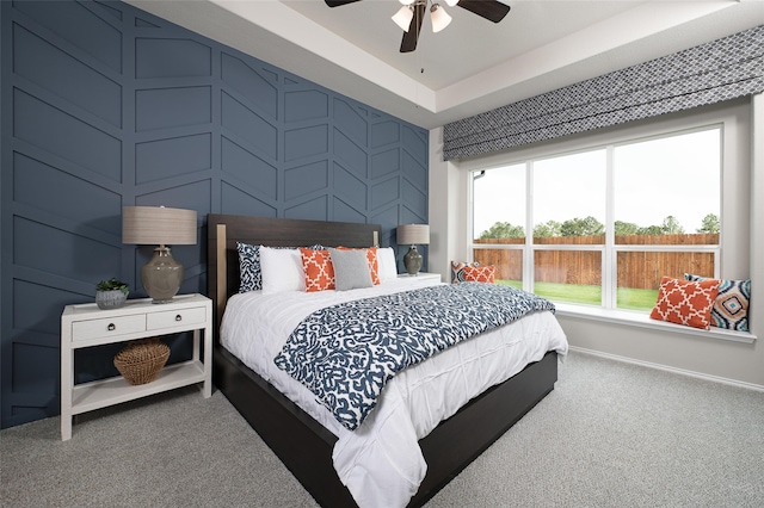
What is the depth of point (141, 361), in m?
2.028
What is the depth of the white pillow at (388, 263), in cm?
326.8
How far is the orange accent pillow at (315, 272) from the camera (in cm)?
254.9
